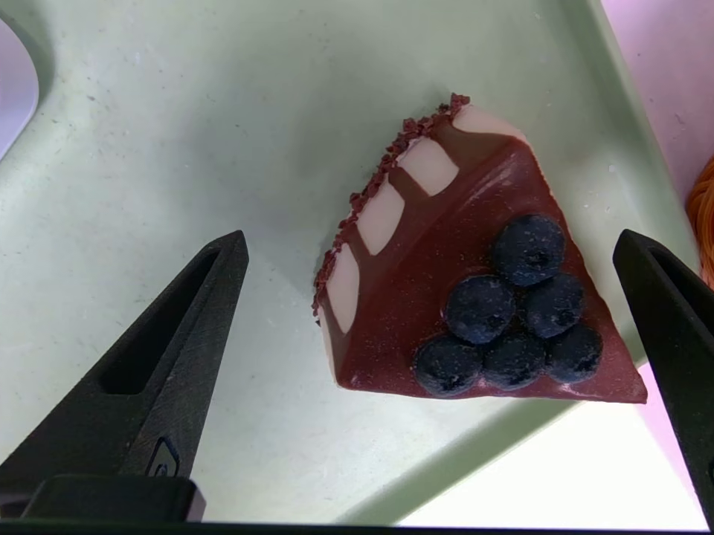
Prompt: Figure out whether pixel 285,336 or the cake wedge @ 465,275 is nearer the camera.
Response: cake wedge @ 465,275

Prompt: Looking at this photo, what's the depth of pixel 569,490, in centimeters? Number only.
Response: 20.1

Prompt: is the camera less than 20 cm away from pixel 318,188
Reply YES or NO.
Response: YES

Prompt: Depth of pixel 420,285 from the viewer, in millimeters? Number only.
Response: 103

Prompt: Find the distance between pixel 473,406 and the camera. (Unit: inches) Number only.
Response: 6.8

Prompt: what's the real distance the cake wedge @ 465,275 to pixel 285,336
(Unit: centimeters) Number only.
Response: 7.0

